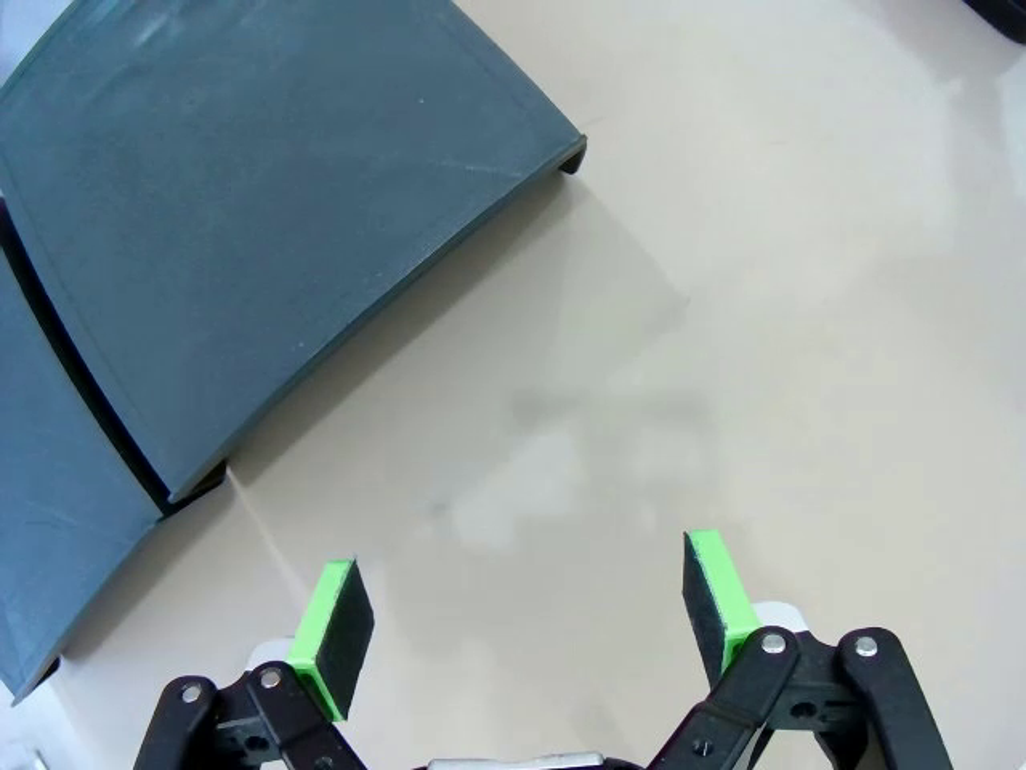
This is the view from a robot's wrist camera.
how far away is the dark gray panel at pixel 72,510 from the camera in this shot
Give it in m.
That's 0.206 metres.
